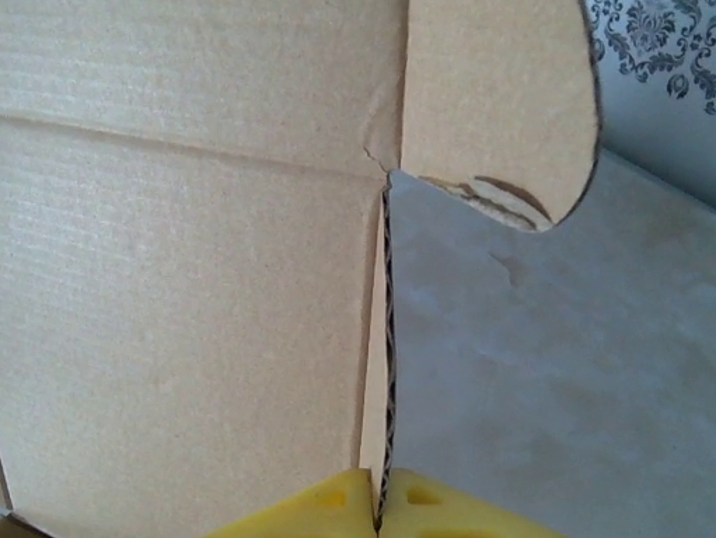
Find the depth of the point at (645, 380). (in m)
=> ~0.261 m
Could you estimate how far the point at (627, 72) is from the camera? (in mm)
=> ~353 mm
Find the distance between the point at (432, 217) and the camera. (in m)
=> ~0.345 m
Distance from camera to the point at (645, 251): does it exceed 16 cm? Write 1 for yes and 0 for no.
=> 1
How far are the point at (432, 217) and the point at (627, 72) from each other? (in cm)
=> ~15.8 cm
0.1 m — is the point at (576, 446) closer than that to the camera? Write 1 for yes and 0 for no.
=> 0
